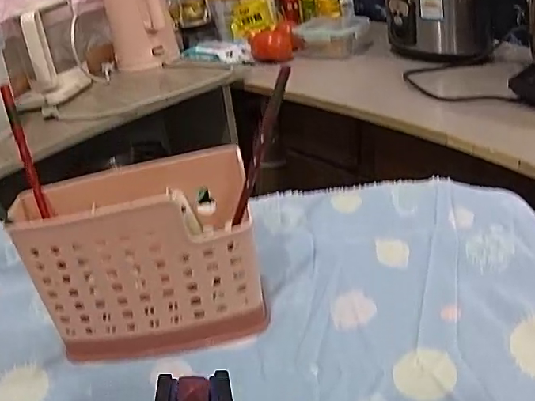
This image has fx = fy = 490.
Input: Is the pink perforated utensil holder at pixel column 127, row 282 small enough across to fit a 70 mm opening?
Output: No.
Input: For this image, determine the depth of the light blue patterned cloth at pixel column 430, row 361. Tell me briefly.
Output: 343 mm, roughly.
